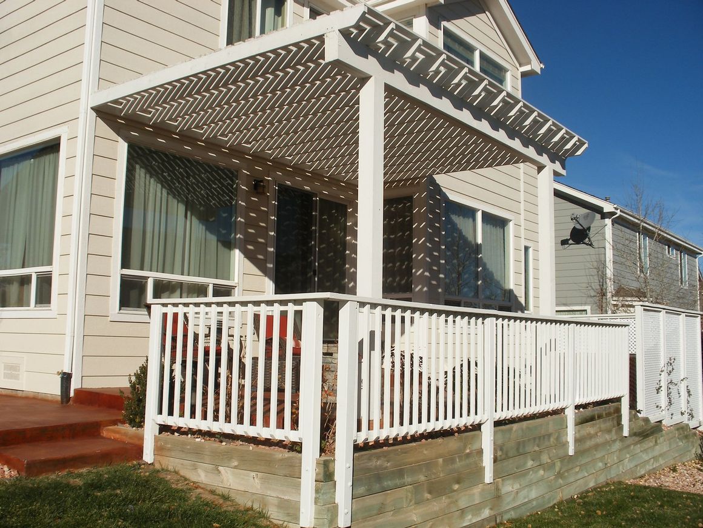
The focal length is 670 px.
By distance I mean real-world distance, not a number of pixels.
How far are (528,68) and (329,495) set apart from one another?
1039 centimetres

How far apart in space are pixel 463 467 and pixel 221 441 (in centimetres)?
166

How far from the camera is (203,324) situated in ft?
14.0

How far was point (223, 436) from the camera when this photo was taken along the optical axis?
4.30 m

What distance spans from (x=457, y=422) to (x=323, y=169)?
462cm

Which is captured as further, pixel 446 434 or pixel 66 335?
pixel 66 335

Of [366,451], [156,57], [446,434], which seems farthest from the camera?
[156,57]

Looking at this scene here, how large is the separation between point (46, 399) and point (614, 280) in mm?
13741

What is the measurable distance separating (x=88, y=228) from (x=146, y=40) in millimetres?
2099

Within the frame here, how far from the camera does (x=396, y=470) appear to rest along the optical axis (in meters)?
3.98

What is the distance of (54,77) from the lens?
6.64m

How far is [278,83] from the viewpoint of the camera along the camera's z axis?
5586 mm

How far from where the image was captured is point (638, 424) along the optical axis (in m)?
7.64

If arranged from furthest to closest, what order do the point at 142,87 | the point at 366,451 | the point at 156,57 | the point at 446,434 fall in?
the point at 156,57
the point at 142,87
the point at 446,434
the point at 366,451

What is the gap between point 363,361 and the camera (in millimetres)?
3859

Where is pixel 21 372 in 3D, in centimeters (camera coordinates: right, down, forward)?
(-318, 105, 645)

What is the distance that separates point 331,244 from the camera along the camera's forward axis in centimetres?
916

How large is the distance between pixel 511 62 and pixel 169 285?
8.07m

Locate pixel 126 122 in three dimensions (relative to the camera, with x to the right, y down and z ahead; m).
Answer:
(-2.18, -1.37, 6.49)

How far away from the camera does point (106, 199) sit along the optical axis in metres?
6.25

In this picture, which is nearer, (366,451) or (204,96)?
(366,451)

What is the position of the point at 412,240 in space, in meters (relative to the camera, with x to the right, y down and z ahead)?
(0.88, -0.34, 9.65)

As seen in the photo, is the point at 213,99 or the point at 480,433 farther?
the point at 213,99
